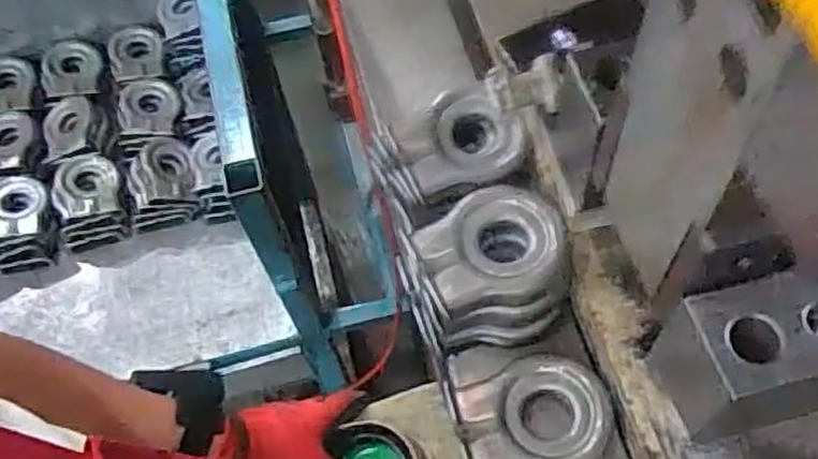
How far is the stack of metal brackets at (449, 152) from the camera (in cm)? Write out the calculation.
Edges: (375, 167), (518, 122)
Actual span ≈ 13.3 cm
Apparent span = √((518 − 375)² + (167 − 122)²) = 150 px
Focal length ≈ 770 px
Distance from the camera = focal length × actual span ÷ apparent span = 770 × 13.3 ÷ 150 = 68.3 cm
